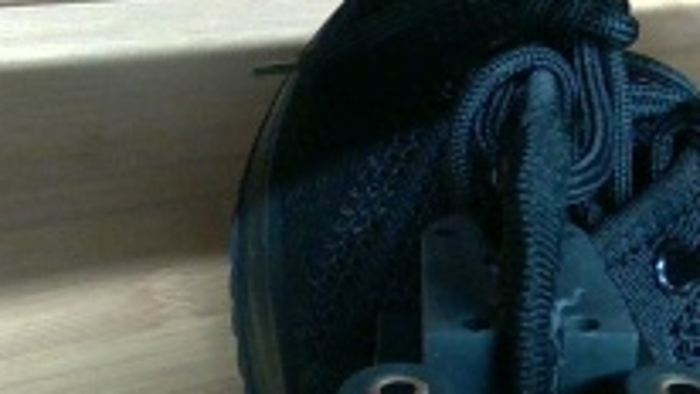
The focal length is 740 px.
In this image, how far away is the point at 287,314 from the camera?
12.6 cm

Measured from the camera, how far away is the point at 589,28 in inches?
4.61

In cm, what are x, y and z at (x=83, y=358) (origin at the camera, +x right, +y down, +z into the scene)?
(-6.8, 4.2, 19.6)

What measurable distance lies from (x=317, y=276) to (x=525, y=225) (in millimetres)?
50

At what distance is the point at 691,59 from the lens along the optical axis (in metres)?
0.321

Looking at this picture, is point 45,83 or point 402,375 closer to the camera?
point 402,375

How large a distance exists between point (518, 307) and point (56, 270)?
167 millimetres

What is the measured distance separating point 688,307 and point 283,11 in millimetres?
219

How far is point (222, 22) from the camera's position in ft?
0.958

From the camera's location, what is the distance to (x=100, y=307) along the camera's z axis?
0.207 metres

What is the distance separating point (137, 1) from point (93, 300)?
13.3 cm

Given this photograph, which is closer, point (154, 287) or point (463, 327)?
point (463, 327)

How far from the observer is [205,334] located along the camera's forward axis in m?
0.205

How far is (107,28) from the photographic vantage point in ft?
0.918

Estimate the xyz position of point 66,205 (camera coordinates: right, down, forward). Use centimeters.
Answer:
(-8.3, 0.3, 22.8)

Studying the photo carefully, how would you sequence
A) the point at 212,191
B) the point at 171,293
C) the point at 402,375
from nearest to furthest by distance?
the point at 402,375 < the point at 171,293 < the point at 212,191

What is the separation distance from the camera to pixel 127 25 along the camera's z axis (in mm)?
283
